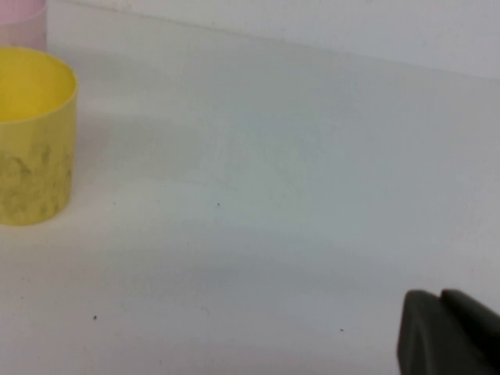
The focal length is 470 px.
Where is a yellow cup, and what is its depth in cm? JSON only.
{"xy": [33, 137], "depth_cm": 24.2}
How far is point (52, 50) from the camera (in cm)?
45.3
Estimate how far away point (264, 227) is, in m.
0.332
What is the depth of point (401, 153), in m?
0.434
